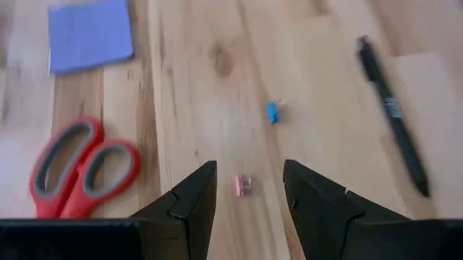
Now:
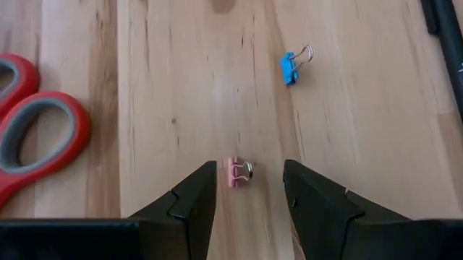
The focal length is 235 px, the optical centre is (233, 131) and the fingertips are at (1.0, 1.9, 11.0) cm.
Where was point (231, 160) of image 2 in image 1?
[237, 177]
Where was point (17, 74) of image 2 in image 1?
[92, 129]
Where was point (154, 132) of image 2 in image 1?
[183, 162]
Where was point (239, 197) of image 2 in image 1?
[245, 203]
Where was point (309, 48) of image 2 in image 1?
[285, 97]
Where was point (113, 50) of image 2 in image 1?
[152, 108]
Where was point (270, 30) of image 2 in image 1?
[257, 87]
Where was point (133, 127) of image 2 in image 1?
[168, 160]
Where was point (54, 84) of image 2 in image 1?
[113, 134]
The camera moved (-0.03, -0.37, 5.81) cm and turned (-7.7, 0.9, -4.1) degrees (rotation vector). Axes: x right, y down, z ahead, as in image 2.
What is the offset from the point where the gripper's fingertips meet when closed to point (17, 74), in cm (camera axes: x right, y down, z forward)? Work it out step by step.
Same point in image 1: (92, 129)
Lens distortion: small
Without the rotation = (92, 129) rotated by (7.7, -0.9, 4.1) degrees = (87, 87)
Disparity in x = 87 - 17 = 70 px
Pixels from centre = 87 - 233 = -146 px
Depth = (focal length * move right - pixels from centre * move ahead) / disparity = (235 * (-0.03) - (-146) * 5.81) / 70 = (-7.05 - (-848.26)) / 70 = 841.21 / 70 = 12.0 cm
Right of the camera = (x - centre x) * depth / focal length = (17 - 233) * 12.0 / 235 = -11.0 cm
Down from the camera = (y - centre y) * depth / focal length = (74 - 131) * 12.0 / 235 = -2.9 cm
From the fingertips = (right, down, depth) - fingertips = (-11.0, -2.9, 12.0) - (1.0, 1.9, 11.0) = (-12.0, -4.8, 1.0) cm
Between the fingers? no
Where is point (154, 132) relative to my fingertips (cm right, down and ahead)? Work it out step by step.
Same point in image 1: (183, 162)
Lens distortion: small
Without the rotation = (183, 162) rotated by (7.7, -0.9, 4.1) degrees = (179, 127)
Disparity in x = 179 - 154 = 25 px
Pixels from centre = 179 - 233 = -54 px
Depth = (focal length * move right - pixels from centre * move ahead) / disparity = (235 * (-0.03) - (-54) * 5.81) / 25 = (-7.05 - (-313.74)) / 25 = 306.69 / 25 = 12.3 cm
Right of the camera = (x - centre x) * depth / focal length = (154 - 233) * 12.3 / 235 = -4.1 cm
Down from the camera = (y - centre y) * depth / focal length = (132 - 131) * 12.3 / 235 = 0.1 cm
From the fingertips = (right, down, depth) - fingertips = (-4.1, 0.1, 12.3) - (1.0, 1.9, 11.0) = (-5.1, -1.8, 1.3) cm
Between the fingers? no
